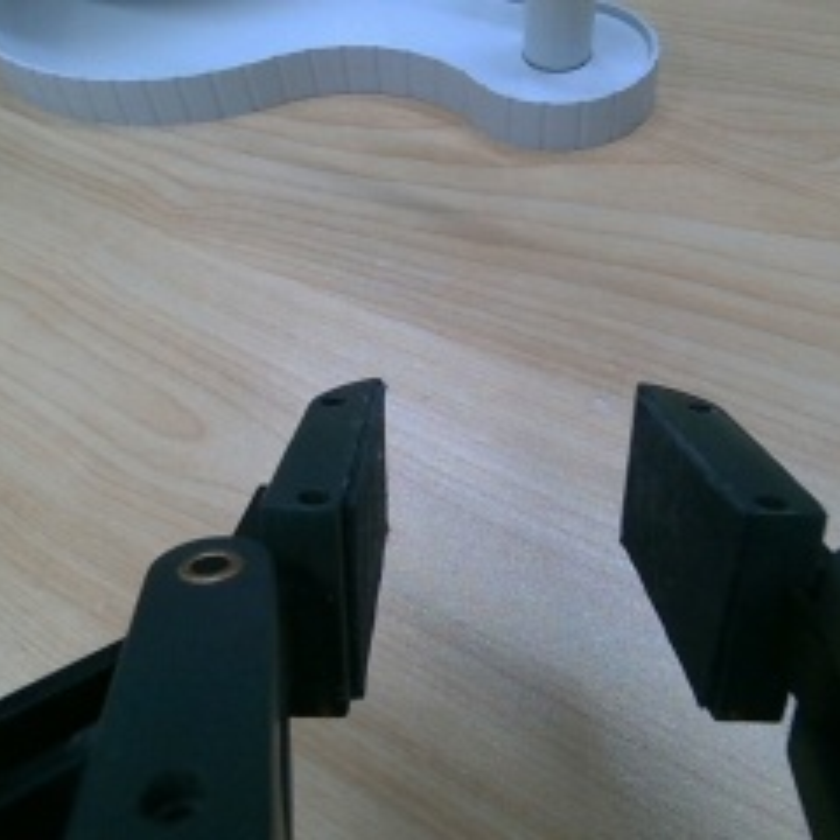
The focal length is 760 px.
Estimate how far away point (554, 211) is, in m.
0.20
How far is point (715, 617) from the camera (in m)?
0.08
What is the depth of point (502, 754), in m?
0.12
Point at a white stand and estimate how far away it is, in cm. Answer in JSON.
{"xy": [537, 64], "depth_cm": 21.5}
